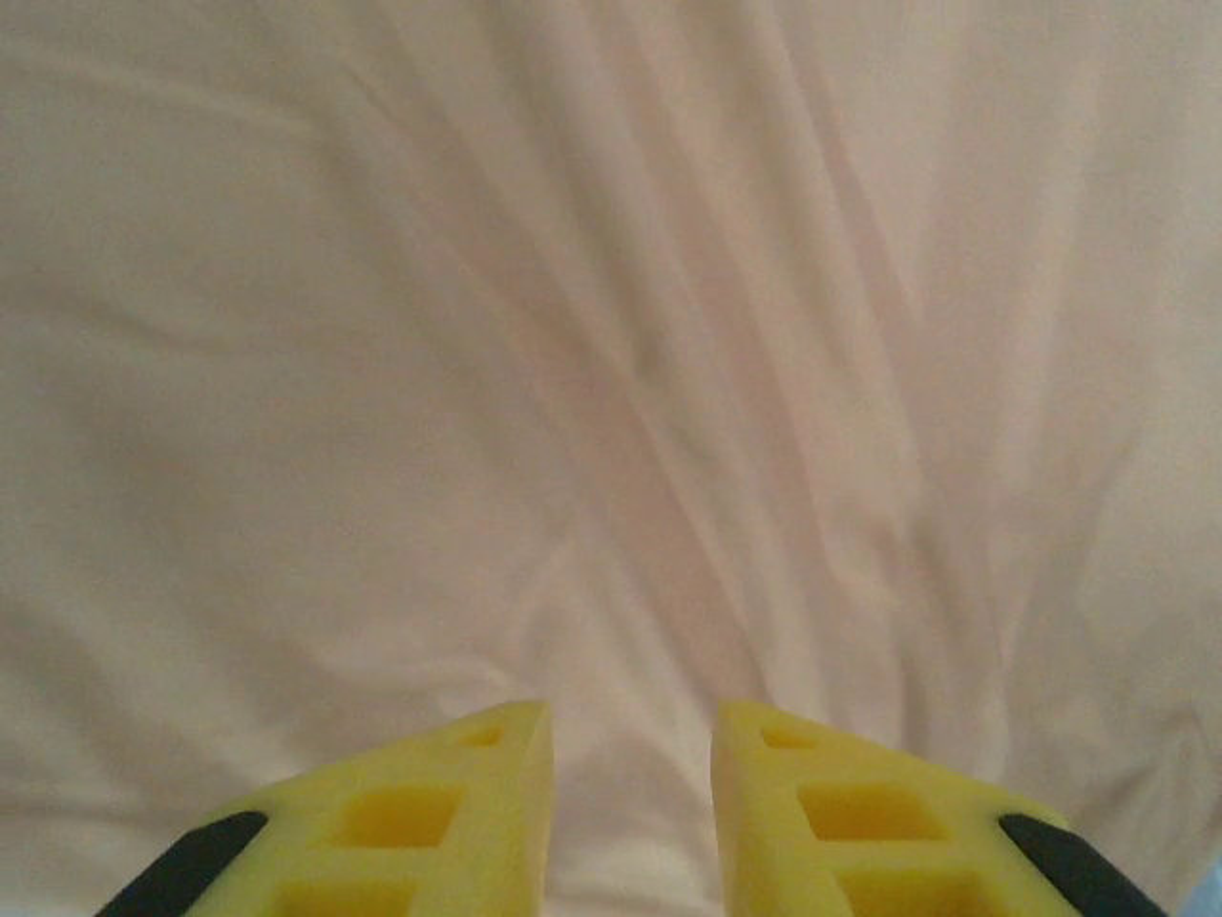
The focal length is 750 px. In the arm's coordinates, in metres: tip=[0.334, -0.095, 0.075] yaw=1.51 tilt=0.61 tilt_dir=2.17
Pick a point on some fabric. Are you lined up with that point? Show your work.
Fabric: pixel (634, 363)
Going straight down, the gripper lands at: (479, 616)
Gap right in the image ~ 0.033 m
Gap up in the image ~ 0.049 m
Image right, in the arm's axes = (cos(yaw), sin(yaw)) = (cos(1.51), sin(1.51)) = (0.061, 0.998)
Image up, in the arm's axes = (-sin(yaw), cos(yaw)) = (-0.998, 0.061)
Move = gap right * image right + gap up * image up = 0.033 * (0.061, 0.998) + 0.049 * (-0.998, 0.061) = (-0.047, 0.036) m
Target = tip + move = (0.334, -0.095) + (-0.047, 0.036) = (0.287, -0.059) m
Length of the move = sqrt((-0.047)**2 + 0.036**2) = 0.059 m
Lined up (within 0.02 m)? 0.059 >= 0.02, so no
